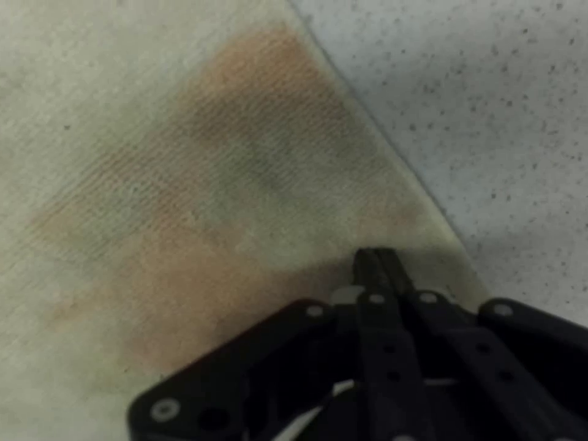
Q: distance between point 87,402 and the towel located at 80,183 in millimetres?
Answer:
About 97 millimetres, straight-line.
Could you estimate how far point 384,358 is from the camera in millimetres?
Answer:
The camera is 95 millimetres from point 384,358.
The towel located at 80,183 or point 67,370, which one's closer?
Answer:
The towel located at 80,183, by the look of it.
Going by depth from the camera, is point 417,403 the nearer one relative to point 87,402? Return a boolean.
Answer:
True
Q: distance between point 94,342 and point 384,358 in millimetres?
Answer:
The distance is about 121 millimetres.
